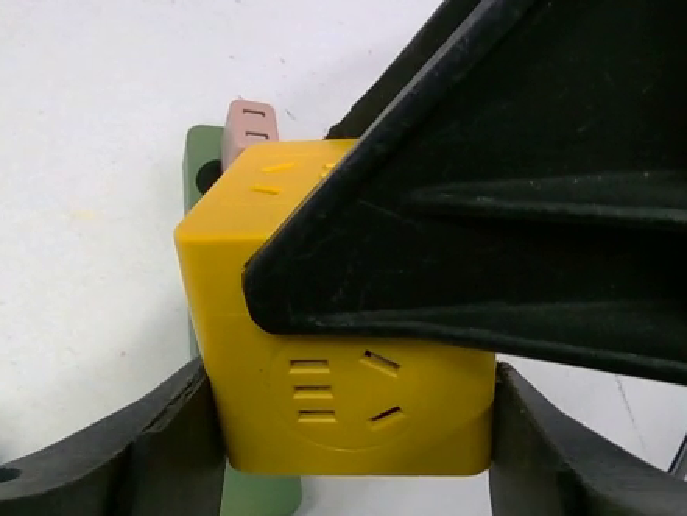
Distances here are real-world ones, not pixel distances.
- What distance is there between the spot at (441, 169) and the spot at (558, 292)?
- 2.7 centimetres
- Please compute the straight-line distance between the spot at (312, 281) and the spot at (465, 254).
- 2.6 centimetres
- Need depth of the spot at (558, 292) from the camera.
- 9.2 centimetres
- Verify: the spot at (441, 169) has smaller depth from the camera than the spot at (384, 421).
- yes
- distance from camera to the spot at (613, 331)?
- 8.8 centimetres
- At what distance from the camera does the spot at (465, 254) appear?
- 9.3 centimetres
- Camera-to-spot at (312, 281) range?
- 10.2 centimetres
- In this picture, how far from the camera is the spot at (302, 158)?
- 14.1 centimetres
